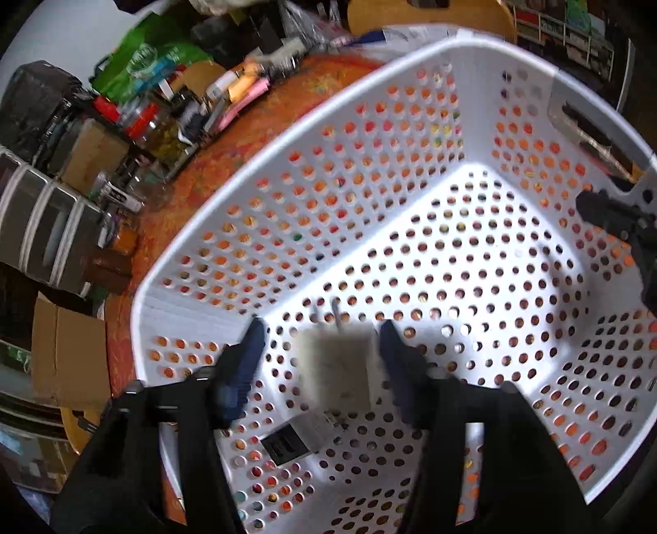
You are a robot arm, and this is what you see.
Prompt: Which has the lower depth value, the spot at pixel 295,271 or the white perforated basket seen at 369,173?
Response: the white perforated basket seen at 369,173

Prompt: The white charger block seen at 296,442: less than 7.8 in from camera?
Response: Yep

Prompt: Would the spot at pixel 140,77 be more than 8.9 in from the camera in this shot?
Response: Yep

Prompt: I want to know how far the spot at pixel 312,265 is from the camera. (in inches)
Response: I'd say 8.2 in.

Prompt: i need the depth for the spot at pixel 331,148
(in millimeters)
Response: Its depth is about 137 mm.

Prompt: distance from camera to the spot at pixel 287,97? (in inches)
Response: Close to 15.2 in.

